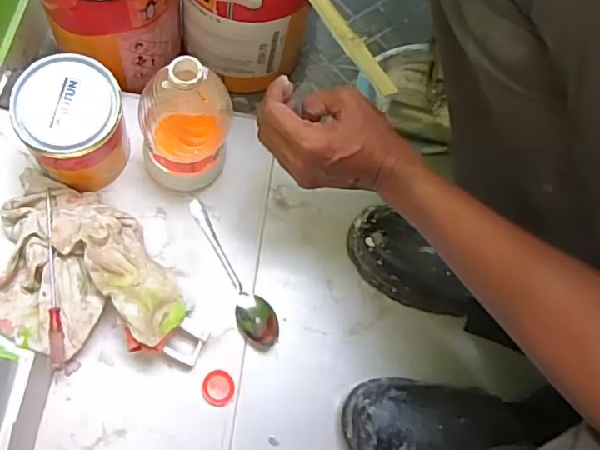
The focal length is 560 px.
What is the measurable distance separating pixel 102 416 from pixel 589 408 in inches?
16.19

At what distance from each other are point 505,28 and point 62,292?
444mm

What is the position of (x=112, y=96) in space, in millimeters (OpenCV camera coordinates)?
(-187, -127, 520)

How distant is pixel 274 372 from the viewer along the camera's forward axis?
0.604 metres

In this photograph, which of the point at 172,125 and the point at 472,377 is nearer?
the point at 172,125

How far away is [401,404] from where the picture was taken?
0.566 m

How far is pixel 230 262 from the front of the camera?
0.633 metres

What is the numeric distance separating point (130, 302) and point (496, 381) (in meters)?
0.373

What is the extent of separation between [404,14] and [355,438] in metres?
0.607

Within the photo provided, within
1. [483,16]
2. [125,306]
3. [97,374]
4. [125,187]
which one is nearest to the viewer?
[483,16]

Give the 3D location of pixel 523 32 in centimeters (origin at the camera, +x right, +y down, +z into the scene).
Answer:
(13.5, -12.3, 37.2)

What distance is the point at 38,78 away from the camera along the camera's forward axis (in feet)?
1.634

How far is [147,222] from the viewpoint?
61.9 centimetres

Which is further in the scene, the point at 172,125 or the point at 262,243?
the point at 262,243

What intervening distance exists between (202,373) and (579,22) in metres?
0.441

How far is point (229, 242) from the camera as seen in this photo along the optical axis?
2.093 feet

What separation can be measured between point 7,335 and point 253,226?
287mm

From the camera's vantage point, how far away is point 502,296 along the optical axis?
39.6 cm

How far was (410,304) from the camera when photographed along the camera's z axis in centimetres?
64.8

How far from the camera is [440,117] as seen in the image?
2.005 ft

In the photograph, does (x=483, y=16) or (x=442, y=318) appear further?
(x=442, y=318)

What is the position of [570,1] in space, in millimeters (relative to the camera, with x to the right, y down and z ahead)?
(148, -129, 340)

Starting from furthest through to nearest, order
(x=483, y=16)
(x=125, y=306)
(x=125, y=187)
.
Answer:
(x=125, y=187) → (x=125, y=306) → (x=483, y=16)
